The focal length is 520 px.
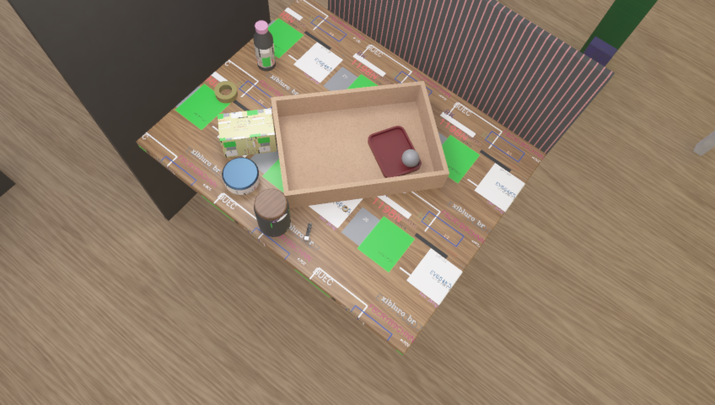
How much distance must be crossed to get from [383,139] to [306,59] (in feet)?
1.03

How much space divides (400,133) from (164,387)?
118.9 centimetres

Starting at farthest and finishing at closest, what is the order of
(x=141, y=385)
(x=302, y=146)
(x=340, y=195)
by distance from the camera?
1. (x=141, y=385)
2. (x=302, y=146)
3. (x=340, y=195)

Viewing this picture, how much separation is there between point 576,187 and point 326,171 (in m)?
1.35

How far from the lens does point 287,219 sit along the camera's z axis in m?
1.15

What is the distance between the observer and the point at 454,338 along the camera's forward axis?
6.236ft

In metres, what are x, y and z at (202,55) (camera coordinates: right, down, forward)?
(-0.456, -0.434, 1.542)

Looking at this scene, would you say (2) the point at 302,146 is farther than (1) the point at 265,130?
Yes

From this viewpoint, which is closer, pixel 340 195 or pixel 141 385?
pixel 340 195

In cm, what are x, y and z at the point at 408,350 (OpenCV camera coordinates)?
(18.3, 53.0, 187.2)

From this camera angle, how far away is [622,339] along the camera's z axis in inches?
76.54

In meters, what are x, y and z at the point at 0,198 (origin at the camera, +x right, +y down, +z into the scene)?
(-1.355, -0.014, 1.985)

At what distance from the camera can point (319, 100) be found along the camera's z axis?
1.28m

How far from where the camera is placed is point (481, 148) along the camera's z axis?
1325 mm

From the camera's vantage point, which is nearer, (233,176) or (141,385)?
(233,176)

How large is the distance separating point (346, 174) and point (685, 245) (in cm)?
161.2

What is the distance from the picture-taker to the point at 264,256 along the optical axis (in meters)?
1.97

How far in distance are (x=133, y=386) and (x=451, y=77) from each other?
1446mm

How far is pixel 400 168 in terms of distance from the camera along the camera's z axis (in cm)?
127.9

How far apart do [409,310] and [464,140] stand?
46.3cm

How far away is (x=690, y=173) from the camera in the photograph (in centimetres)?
225.1

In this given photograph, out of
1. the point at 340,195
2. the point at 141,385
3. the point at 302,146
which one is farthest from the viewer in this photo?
the point at 141,385

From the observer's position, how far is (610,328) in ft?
6.42
